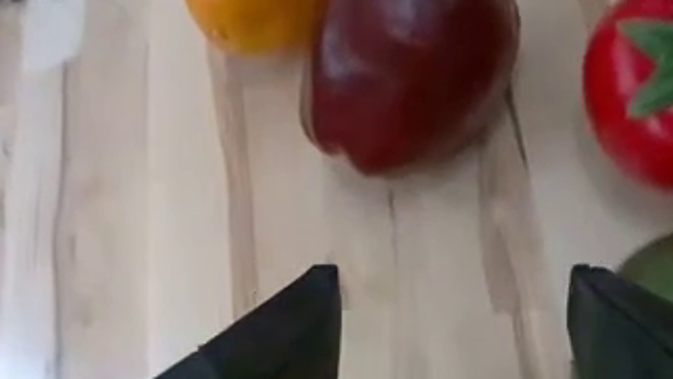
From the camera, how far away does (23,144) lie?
37.1 centimetres

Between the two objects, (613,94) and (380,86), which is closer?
(613,94)

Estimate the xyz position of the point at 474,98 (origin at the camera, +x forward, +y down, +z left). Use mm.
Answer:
(224, -31, -47)

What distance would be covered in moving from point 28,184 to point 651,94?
0.31 metres

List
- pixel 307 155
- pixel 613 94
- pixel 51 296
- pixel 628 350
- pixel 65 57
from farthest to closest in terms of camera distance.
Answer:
pixel 65 57, pixel 51 296, pixel 307 155, pixel 613 94, pixel 628 350

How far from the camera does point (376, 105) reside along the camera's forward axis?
22.0cm

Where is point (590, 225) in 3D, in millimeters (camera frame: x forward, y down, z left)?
(235, 13, -91)

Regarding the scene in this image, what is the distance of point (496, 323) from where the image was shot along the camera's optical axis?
240 millimetres

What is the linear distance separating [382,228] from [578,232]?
2.99 inches

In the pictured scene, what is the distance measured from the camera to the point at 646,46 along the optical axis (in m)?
0.18

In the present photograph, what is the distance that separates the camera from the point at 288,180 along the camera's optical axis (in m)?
0.29

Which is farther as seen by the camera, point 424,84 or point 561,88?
point 561,88

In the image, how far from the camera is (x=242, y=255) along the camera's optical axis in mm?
294

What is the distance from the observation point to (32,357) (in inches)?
12.94

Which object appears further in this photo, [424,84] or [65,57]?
[65,57]

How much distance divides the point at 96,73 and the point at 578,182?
0.25 metres

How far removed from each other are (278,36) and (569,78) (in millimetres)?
120

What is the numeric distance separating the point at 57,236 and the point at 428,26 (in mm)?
225

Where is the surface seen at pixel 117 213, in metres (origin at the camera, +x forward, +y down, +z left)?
(0.331, 0.011, 0.103)

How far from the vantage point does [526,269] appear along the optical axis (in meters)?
0.24

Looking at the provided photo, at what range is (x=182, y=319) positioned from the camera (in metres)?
0.30

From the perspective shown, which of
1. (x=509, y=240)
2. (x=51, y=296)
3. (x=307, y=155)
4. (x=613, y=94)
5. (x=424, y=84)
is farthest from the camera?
(x=51, y=296)

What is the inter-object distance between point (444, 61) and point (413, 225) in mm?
76
